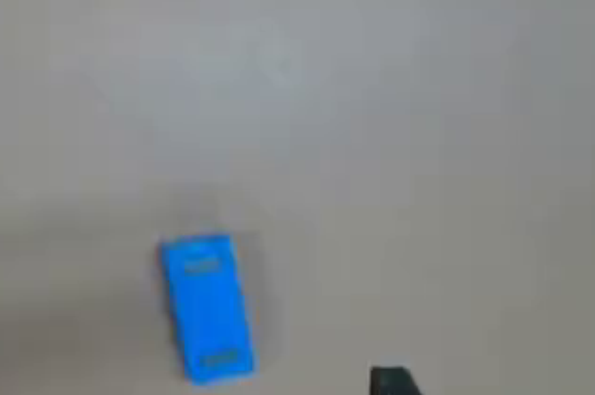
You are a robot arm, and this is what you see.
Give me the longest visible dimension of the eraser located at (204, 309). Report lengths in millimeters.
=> 114 mm
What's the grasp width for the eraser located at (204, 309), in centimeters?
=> 5.9 cm
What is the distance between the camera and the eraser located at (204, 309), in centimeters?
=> 55.6 cm
